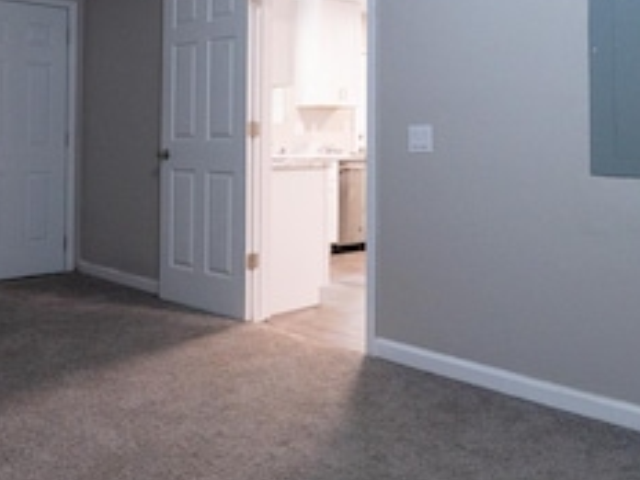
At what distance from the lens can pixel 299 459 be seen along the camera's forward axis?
2.73m

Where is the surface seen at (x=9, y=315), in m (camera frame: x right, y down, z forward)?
(-1.89, 0.43, 4.57)

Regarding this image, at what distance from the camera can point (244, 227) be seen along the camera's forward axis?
456 cm

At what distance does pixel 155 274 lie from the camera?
5.36 metres

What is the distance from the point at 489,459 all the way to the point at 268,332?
183 cm

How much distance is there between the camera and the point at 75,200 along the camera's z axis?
6015 mm

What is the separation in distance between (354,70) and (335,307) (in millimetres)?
3580

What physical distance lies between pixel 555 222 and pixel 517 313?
44 cm

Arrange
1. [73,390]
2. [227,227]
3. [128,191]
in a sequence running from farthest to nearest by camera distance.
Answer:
[128,191] > [227,227] > [73,390]

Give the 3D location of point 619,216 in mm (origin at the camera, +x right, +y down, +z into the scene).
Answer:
(1158, -117, 3042)

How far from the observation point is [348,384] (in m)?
3.53

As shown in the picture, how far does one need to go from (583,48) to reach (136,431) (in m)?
2.30

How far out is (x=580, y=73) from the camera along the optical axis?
3.06 meters

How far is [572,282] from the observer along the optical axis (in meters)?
3.21

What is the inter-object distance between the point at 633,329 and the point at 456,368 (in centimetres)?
84

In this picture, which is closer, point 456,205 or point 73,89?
point 456,205

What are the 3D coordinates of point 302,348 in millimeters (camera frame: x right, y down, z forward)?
(-109, 532, 4074)

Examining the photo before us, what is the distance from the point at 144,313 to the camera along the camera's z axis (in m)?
4.74

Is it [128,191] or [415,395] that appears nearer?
[415,395]

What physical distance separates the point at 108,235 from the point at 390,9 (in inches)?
122

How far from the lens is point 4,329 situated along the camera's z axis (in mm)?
4263

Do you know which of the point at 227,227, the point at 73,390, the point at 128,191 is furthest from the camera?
the point at 128,191

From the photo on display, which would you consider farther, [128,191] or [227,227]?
[128,191]
